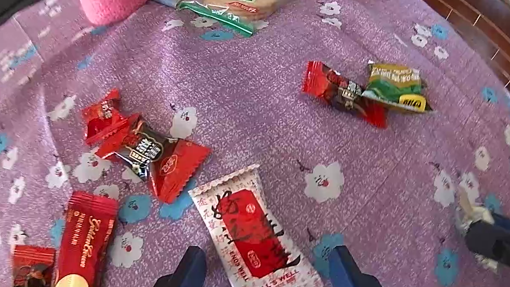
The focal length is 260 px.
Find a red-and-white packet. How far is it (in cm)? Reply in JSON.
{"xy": [269, 272], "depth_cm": 12.4}
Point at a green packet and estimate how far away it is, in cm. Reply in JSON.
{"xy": [392, 85], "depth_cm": 15.9}
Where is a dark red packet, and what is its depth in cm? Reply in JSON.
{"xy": [323, 83], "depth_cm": 15.9}
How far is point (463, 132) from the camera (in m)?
0.175
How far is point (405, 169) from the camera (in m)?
0.157
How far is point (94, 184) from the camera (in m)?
0.132
